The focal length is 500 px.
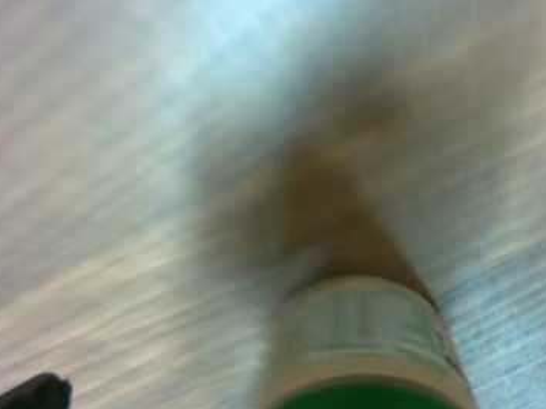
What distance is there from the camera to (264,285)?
169 millimetres

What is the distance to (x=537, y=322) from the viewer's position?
0.522 ft

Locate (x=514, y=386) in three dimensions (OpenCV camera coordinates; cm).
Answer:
(8.7, 6.6, 16.7)

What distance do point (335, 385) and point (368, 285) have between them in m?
0.06

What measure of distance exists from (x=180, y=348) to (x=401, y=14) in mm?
133

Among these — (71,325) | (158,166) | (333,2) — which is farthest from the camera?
(71,325)

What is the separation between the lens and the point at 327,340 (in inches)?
4.69

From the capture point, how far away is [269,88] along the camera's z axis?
0.15 m

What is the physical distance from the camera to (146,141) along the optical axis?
6.28 inches

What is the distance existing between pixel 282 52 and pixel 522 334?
4.81 inches

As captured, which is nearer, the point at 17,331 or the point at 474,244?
the point at 474,244

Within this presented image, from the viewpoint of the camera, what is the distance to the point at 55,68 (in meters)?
0.16

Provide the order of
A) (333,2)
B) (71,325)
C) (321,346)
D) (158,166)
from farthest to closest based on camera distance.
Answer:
(71,325) → (158,166) → (333,2) → (321,346)

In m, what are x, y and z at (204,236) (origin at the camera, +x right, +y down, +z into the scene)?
(-0.022, 0.011, 0.166)

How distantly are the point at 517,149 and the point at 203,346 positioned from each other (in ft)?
0.41

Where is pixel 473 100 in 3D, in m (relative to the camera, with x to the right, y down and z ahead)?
(0.059, -0.031, 0.142)

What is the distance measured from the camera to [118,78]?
155 millimetres

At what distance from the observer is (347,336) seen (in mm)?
119

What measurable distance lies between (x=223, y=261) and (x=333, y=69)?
0.234 feet

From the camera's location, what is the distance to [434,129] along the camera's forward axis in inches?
5.75

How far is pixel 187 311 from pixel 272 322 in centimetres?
3.0

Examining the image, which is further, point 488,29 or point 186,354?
point 186,354

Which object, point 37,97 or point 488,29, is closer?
point 488,29
